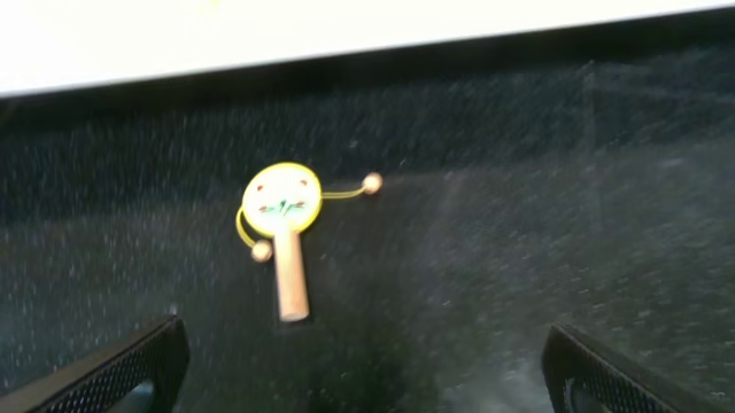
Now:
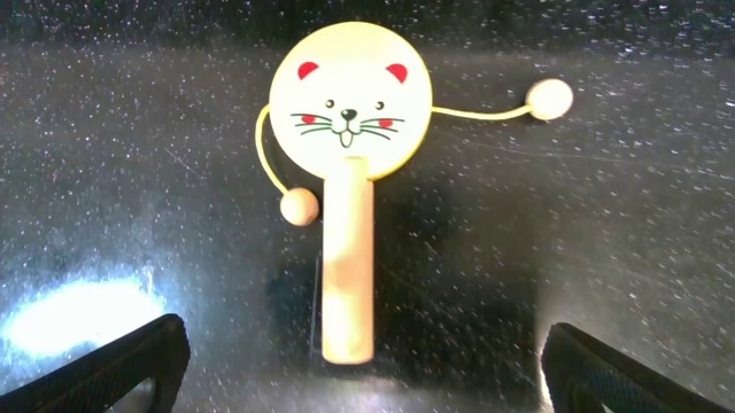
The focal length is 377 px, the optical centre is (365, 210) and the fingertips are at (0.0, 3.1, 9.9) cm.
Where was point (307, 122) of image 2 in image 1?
[262, 210]
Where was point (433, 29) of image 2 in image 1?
[317, 165]
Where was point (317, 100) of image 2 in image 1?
[266, 199]
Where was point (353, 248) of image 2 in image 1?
[291, 259]
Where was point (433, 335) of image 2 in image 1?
[342, 305]
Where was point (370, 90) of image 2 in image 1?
[291, 190]
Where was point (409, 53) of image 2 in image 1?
[307, 173]
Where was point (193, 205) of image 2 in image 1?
[201, 266]
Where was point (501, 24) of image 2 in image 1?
[348, 158]
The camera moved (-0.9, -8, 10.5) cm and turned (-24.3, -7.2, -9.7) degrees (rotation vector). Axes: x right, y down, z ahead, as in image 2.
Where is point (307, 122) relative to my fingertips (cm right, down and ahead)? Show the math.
Same point in image 1: (262, 210)
Lens distortion: small
With the camera's turn undone = (262, 210) rotated by (24.3, 7.2, 9.7) degrees = (320, 27)
Parallax in y = 27 - 122 = -95 px
Pixels from centre = 27 - 210 = -183 px
Depth = (focal length * move down - pixels from centre * move ahead) / parallax = (377 * (-8) - (-183) * 10.5) / (-95) = (-3016 - (-1921.5)) / (-95) = -1094.5 / (-95) = 11.5 cm
Right of the camera = (x - centre x) * depth / focal length = (307 - 365) * 11.5 / 377 = -1.8 cm
Down from the camera = (y - centre y) * depth / focal length = (122 - 210) * 11.5 / 377 = -2.7 cm
From the fingertips = (right, down, depth) - fingertips = (-1.8, -2.7, 11.5) - (0.0, 3.1, 9.9) = (-1.8, -5.8, 1.6) cm
Would closing now pinch that exact spot? no
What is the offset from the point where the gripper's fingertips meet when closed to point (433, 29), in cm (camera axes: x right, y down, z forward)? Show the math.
Same point in image 1: (317, 165)
Lens distortion: small
With the camera's turn undone = (317, 165) rotated by (24.3, 7.2, 9.7) degrees = (386, -21)
Parallax in y = -21 - 29 = -50 px
Pixels from centre = -21 - 210 = -231 px
Depth = (focal length * move down - pixels from centre * move ahead) / parallax = (377 * (-8) - (-231) * 10.5) / (-50) = (-3016 - (-2425.5)) / (-50) = -590.5 / (-50) = 11.8 cm
Right of the camera = (x - centre x) * depth / focal length = (433 - 365) * 11.8 / 377 = 2.1 cm
Down from the camera = (y - centre y) * depth / focal length = (29 - 210) * 11.8 / 377 = -5.7 cm
From the fingertips = (right, down, depth) - fingertips = (2.1, -5.7, 11.8) - (0.0, 3.1, 9.9) = (2.1, -8.8, 1.9) cm
Would closing now pinch that exact spot? no
